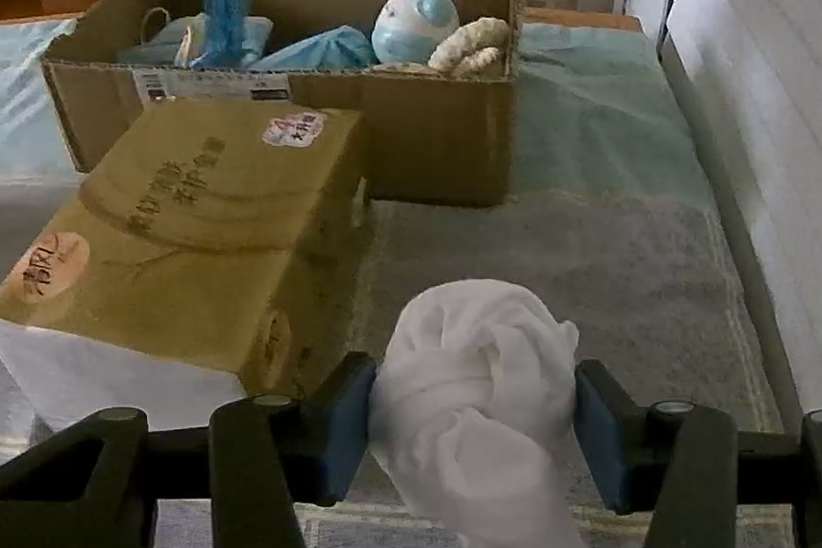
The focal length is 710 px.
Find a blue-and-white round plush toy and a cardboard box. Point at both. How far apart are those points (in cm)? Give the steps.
Blue-and-white round plush toy: pixel (418, 18), depth ≈ 34.7 cm
Cardboard box: pixel (439, 138), depth ≈ 28.7 cm
Offset across the image ≈ 6.9 cm
Depth offset = 34.7 - 28.7 = 6.0 cm
Straight-line distance = sqrt(offset across the image^2 + depth offset^2) = sqrt(6.9^2 + 6.0^2) = 9.1 cm
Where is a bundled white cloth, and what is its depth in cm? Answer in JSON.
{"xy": [471, 404], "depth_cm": 12.1}
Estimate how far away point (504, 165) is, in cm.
29.8
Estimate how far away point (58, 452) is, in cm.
7.3
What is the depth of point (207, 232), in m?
0.207
